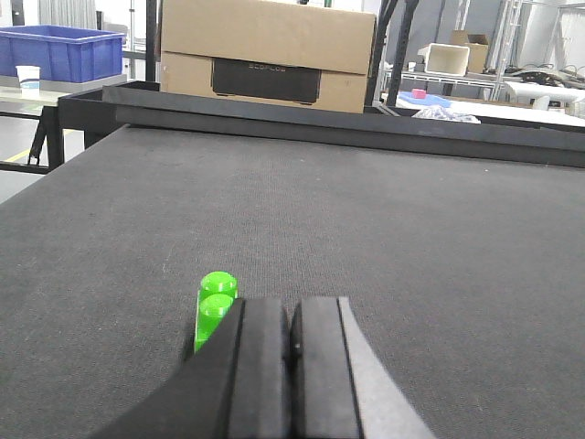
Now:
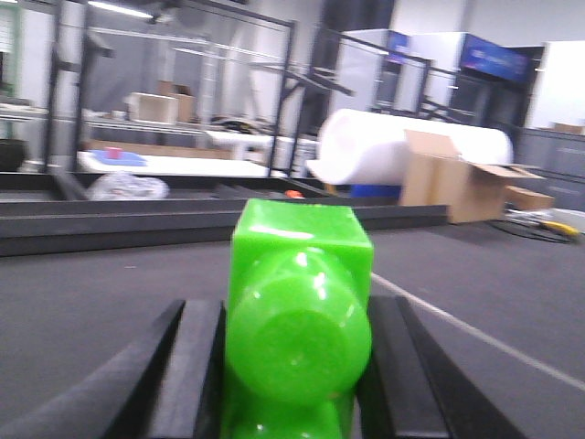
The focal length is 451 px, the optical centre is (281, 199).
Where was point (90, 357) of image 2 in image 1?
[193, 207]
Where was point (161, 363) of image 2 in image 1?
on the gripper
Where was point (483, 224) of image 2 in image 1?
out of view
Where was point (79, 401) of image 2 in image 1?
on the gripper
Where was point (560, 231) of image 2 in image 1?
out of view
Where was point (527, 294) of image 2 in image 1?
out of view
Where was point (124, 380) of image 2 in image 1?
on the gripper
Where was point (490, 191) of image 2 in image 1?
out of view
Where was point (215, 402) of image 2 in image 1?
on the gripper
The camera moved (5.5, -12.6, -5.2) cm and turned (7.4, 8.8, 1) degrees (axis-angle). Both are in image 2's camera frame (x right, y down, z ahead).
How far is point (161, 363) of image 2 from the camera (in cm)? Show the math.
Same point in image 1: it moves with the camera, so can't triangulate
Depth by eye: about 10.2 cm
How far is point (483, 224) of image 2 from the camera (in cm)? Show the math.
Same point in image 1: out of view, so can't triangulate
Depth by eye: about 180.7 cm
